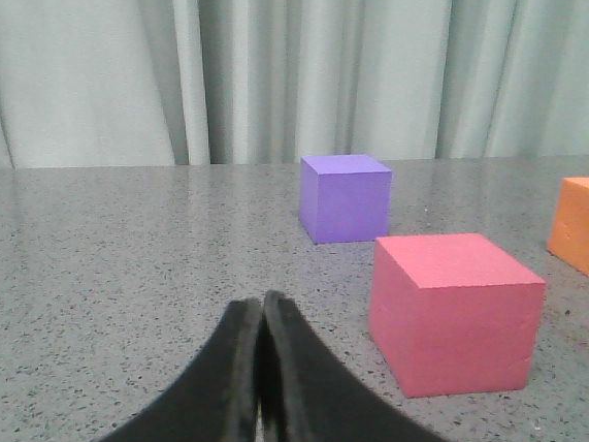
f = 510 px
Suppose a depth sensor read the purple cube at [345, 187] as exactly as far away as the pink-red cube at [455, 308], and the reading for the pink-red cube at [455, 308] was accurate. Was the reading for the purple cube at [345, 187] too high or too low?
Too low
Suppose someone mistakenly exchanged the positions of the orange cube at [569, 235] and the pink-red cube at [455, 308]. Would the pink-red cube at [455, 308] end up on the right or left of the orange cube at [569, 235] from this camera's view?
Right
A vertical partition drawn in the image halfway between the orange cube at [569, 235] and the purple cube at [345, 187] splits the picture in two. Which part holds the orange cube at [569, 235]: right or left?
Right
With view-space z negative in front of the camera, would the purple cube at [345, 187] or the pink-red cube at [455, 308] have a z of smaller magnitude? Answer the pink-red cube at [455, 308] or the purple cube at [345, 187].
The pink-red cube
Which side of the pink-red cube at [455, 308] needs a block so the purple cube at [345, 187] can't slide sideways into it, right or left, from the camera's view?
Left
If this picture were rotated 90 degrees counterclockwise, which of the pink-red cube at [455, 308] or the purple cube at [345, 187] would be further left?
The purple cube
